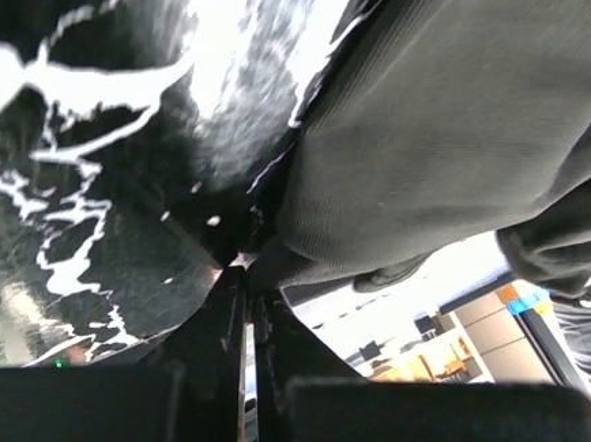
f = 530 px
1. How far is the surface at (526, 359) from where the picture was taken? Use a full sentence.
Seen from the camera, the surface at (526, 359) lies at a depth of 423 cm.
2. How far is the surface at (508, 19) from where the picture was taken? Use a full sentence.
Seen from the camera, the surface at (508, 19) lies at a depth of 8 cm.
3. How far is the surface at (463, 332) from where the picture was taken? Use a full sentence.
Seen from the camera, the surface at (463, 332) lies at a depth of 418 cm.
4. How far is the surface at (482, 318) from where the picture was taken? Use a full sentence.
Seen from the camera, the surface at (482, 318) lies at a depth of 427 cm.
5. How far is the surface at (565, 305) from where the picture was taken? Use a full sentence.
Seen from the camera, the surface at (565, 305) lies at a depth of 154 cm.
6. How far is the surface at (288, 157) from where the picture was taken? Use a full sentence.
Seen from the camera, the surface at (288, 157) lies at a depth of 10 cm.
